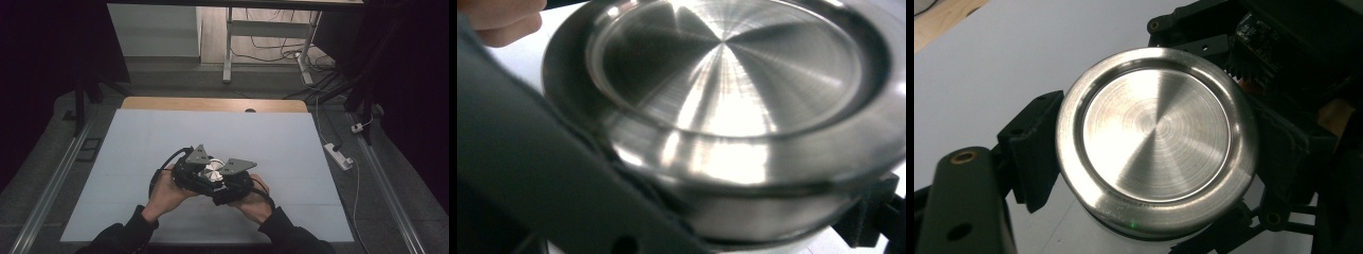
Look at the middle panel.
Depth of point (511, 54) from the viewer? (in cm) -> 30.0 cm
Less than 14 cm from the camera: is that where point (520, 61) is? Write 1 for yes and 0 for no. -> 0
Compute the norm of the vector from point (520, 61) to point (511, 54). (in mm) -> 23 mm
